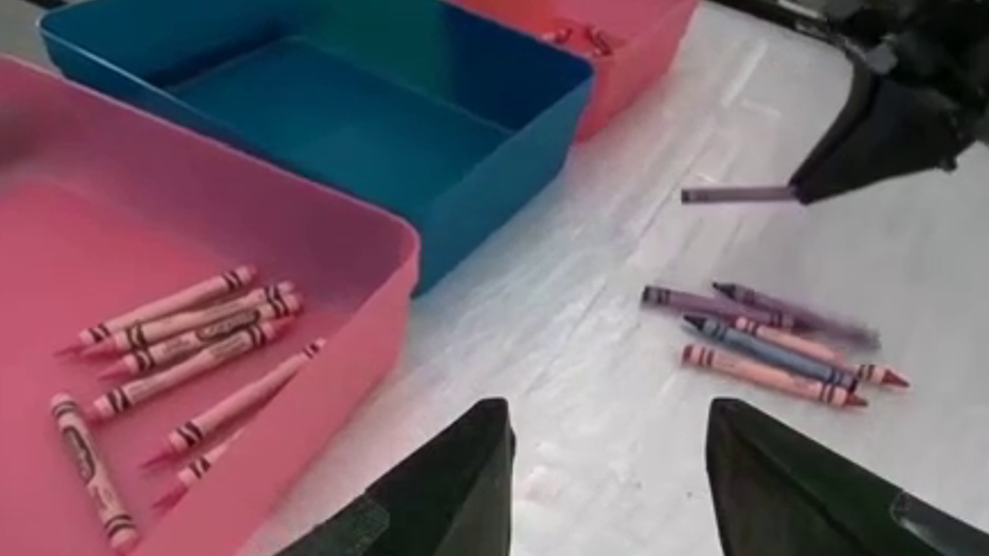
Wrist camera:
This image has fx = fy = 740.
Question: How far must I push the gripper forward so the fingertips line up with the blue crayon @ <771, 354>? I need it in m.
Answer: Still 0.25 m.

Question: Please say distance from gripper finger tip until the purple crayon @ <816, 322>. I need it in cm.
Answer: 33 cm, roughly.

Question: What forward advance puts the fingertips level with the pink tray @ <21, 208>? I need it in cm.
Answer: About 28 cm, forward only.

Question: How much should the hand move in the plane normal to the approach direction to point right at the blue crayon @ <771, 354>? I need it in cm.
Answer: Shift 11 cm right and 10 cm down.

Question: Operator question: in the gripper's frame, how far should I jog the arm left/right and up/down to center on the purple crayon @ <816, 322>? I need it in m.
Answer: You'd move 0.14 m right and 0.09 m down.

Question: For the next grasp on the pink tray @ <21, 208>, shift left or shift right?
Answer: I'm going with left.

